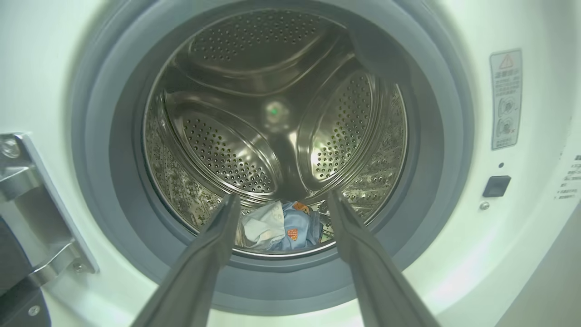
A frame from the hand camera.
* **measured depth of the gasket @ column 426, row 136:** 19.2 cm
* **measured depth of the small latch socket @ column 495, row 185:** 19.7 cm
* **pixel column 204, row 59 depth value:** 40.3 cm
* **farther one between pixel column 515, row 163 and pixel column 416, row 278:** Pixel column 416, row 278
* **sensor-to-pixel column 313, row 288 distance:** 25.8 cm
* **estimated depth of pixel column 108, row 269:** 20.5 cm
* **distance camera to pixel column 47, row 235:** 16.6 cm
